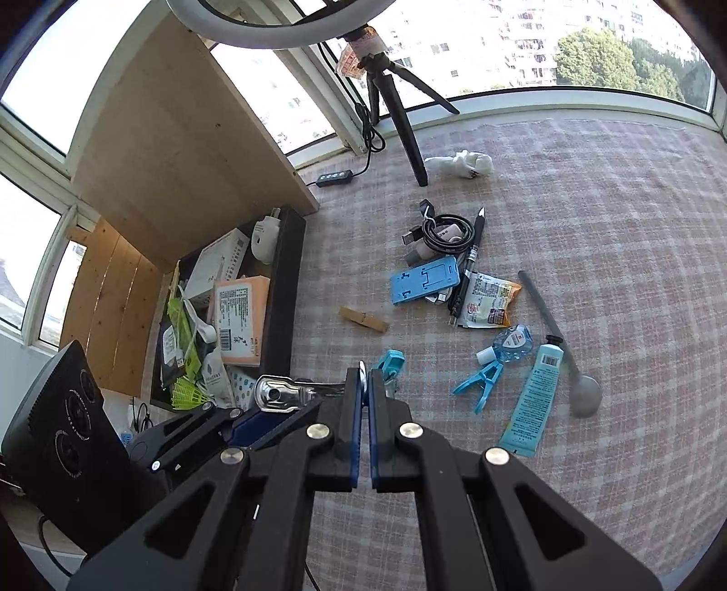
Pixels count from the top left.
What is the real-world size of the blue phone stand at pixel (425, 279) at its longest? It measures roughly 8.0 cm.
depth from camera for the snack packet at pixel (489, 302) 26.1 cm, roughly.
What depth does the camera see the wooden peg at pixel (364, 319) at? That's 31.1 cm.
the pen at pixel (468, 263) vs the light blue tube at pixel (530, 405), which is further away Farther: the pen
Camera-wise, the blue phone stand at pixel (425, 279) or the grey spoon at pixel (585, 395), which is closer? The grey spoon is nearer.
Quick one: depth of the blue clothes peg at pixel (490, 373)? The camera is 24.0 cm from the blue clothes peg at pixel (490, 373).
